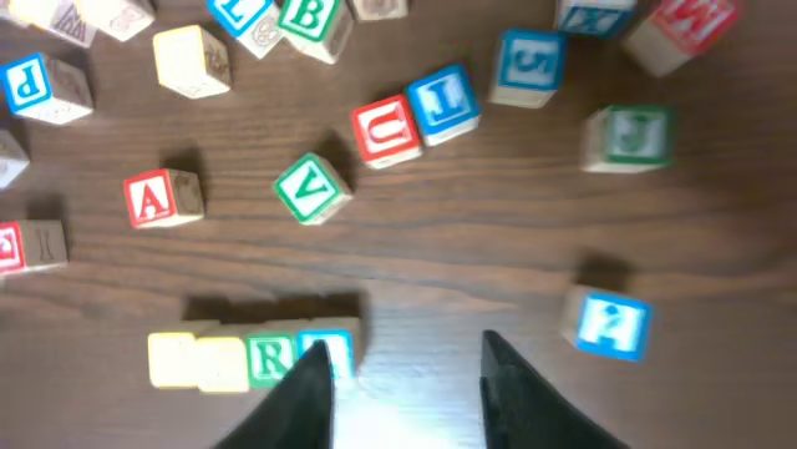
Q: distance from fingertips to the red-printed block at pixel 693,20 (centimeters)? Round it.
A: About 22 cm
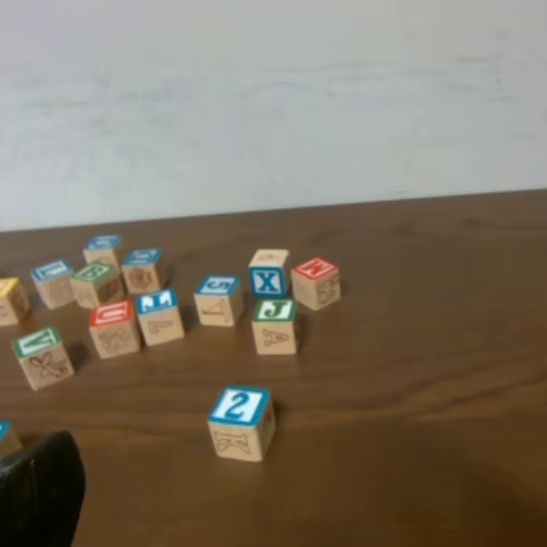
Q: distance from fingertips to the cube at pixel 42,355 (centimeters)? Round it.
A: About 33 cm
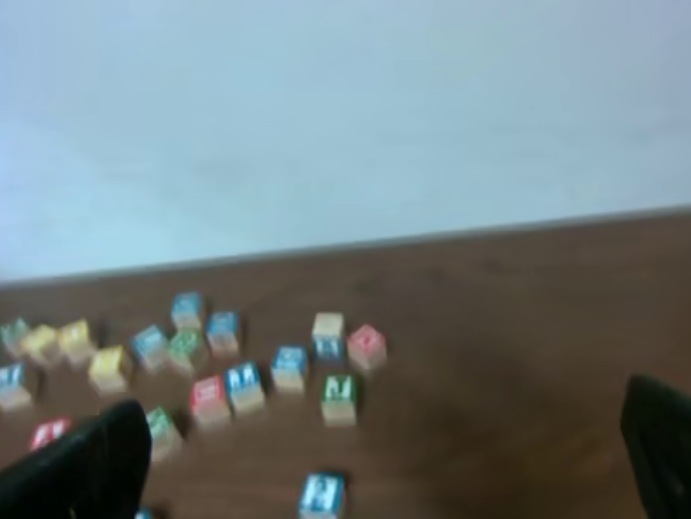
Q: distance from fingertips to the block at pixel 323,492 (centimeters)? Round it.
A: About 31 cm
